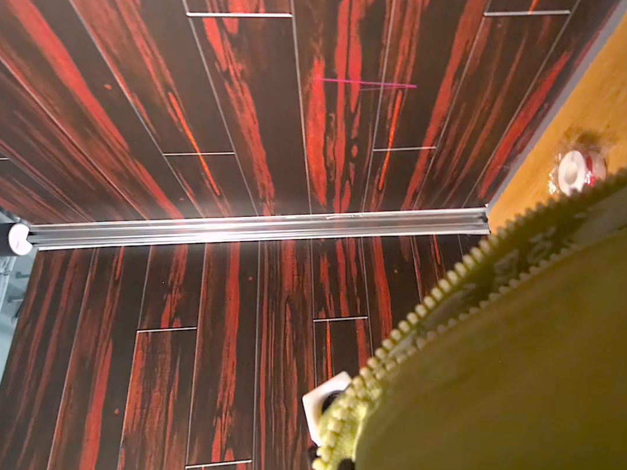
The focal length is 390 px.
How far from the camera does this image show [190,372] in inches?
29.75

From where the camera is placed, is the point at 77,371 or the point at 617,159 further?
the point at 77,371

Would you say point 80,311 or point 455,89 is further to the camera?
point 80,311

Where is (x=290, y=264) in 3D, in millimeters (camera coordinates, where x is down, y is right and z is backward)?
(61, -42, -843)

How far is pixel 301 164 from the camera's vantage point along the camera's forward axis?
2.262ft

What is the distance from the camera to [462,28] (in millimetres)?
467

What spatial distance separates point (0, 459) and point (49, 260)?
13.51 inches

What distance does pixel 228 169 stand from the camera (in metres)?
0.701

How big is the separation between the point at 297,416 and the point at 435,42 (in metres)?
0.610

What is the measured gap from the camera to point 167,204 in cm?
79.6

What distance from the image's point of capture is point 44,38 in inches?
19.11

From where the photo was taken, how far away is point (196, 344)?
77.8 cm

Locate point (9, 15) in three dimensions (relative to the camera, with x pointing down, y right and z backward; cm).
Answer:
(-21.3, -31.2, -46.4)

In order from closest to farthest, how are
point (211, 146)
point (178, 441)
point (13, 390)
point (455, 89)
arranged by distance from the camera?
point (455, 89) → point (211, 146) → point (178, 441) → point (13, 390)

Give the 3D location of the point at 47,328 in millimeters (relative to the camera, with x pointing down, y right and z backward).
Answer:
(169, -498, -807)

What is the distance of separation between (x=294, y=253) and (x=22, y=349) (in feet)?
1.729

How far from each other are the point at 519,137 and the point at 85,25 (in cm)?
62.4

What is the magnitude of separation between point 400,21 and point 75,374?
0.775 m

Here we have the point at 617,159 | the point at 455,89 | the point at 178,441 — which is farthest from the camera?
the point at 178,441

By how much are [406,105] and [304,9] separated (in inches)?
7.85

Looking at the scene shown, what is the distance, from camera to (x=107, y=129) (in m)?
0.612

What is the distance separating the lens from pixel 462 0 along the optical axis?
0.437 meters
